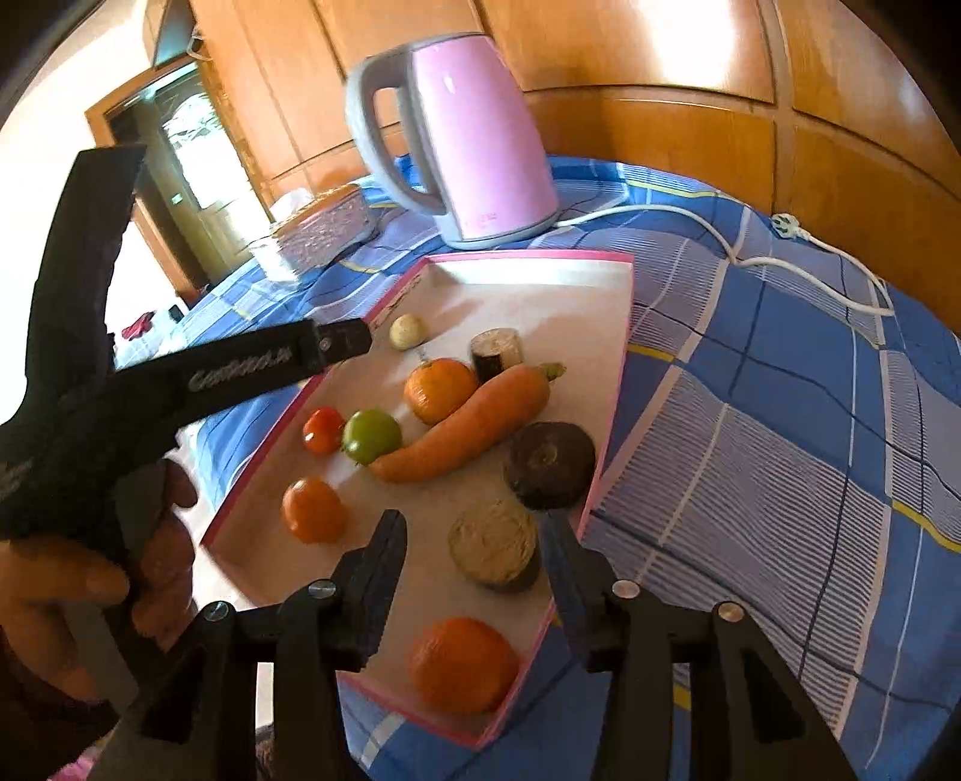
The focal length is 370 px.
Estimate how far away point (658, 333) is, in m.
0.224
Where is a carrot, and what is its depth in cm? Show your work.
Location: (468, 424)
Edges: (393, 482), (545, 376)
Size in pixels = √((545 − 393)² + (482 − 376)²) = 185 px
Actual size ≈ 9.5 cm
Distance from the camera = focal length × actual size / size in pixels = 370 × 9.5 / 185 = 19.0 cm
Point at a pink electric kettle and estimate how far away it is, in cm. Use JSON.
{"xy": [463, 138], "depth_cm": 27.3}
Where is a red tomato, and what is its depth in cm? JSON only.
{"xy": [323, 429], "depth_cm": 21.3}
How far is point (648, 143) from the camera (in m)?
0.329
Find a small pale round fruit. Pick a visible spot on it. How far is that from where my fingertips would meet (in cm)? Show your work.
Where the fingertips would meet: at (475, 521), depth ≈ 12.9 cm
Small pale round fruit: at (408, 329), depth ≈ 26.0 cm
Forward = object depth − fingertip depth = 26.0 − 12.9 = 13.1 cm
Right of the fingertips ≈ -4.8 cm
Down from the fingertips ≈ -10.1 cm
Straight-line distance = √(forward² + right² + down²) = √(13.1² + (-4.8)² + (-10.1)²) = 17.2 cm
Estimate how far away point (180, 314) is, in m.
1.664
